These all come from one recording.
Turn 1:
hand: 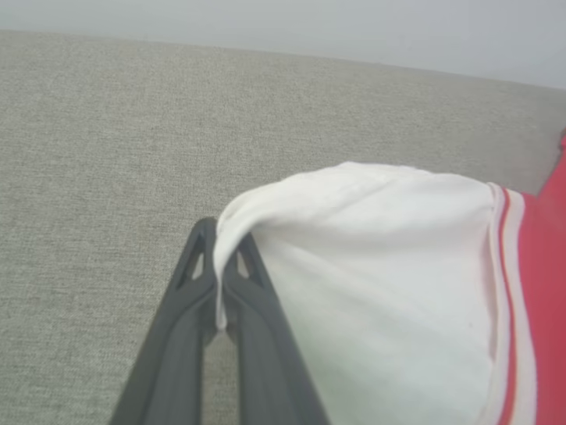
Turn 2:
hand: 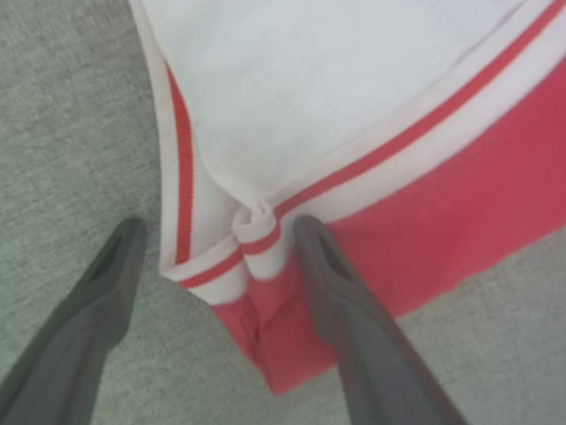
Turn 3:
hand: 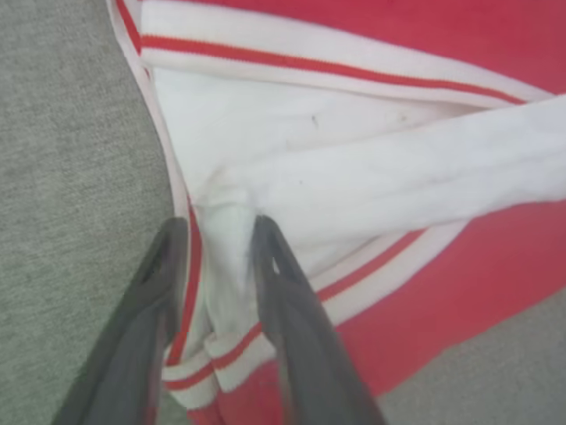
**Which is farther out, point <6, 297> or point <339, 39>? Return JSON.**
{"estimate": "point <339, 39>"}

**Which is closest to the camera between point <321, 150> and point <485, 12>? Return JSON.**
{"estimate": "point <321, 150>"}

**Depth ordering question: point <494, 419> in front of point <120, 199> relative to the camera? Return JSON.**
{"estimate": false}

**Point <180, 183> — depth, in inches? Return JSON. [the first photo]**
{"estimate_in": 8.9}

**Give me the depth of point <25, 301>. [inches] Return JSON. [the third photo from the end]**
{"estimate_in": 6.3}

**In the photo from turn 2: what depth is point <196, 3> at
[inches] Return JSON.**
{"estimate_in": 3.2}

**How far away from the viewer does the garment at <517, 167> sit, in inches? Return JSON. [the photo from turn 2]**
{"estimate_in": 4.4}

